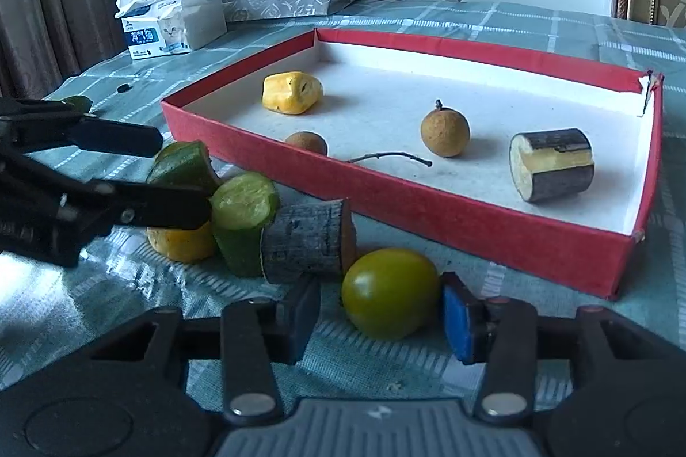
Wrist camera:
At a constant speed, which of the green round fruit seen at (388,294) or the yellow chunk seen at (293,92) would the camera reach later if heading straight for it?
Answer:
the yellow chunk
Does the left half of the photo contain more or less of the red box seen at (564,243) than the right half?
Answer:
less
Should the camera swing right or left to carry the red box seen at (564,243) away from the centre of the view?
Answer:
left
